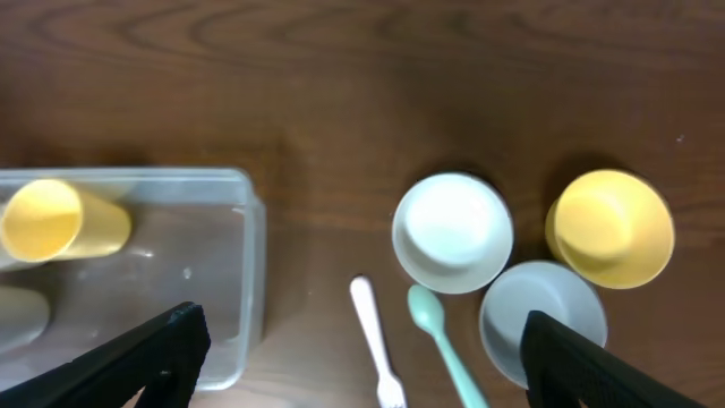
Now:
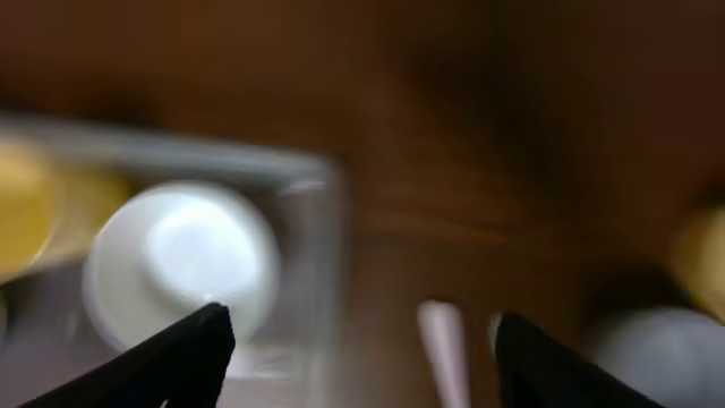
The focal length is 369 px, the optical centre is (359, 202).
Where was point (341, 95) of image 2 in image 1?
[281, 137]
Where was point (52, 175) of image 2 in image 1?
[84, 197]
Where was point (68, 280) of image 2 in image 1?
[92, 284]
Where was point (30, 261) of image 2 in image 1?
[68, 251]
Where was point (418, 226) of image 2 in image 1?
[343, 224]
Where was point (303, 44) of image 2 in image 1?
[253, 106]
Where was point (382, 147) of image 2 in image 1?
[312, 170]
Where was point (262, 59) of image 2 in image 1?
[225, 119]
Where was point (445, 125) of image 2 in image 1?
[357, 149]
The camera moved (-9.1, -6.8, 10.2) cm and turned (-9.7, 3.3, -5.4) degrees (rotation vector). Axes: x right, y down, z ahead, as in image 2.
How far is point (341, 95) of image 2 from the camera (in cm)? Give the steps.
Same point in image 1: (281, 137)
Lens distortion: small
Without the rotation = (281, 137) rotated by (9.7, -3.3, 5.4) degrees = (264, 60)
Shift in x = 264 - 341 = -77 px
Pixels from centre = 264 - 359 = -95 px
Depth = (focal length × move right - pixels from centre × move ahead) / shift = (369 × (-9.1) - (-95) × 10.2) / (-77) = (-3357.9 - (-969)) / (-77) = -2388.9 / (-77) = 31.0 cm
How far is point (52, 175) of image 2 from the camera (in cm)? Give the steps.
Same point in image 1: (84, 197)
Lens distortion: small
Without the rotation = (84, 197) rotated by (9.7, -3.3, 5.4) degrees = (47, 103)
Shift in y = 103 - 175 = -72 px
Pixels from centre = 103 - 202 = -99 px
Depth = (focal length × move down - pixels from centre × move ahead) / shift = (369 × (-6.8) - (-99) × 10.2) / (-72) = (-2509.2 - (-1009.8)) / (-72) = -1499.4 / (-72) = 20.8 cm
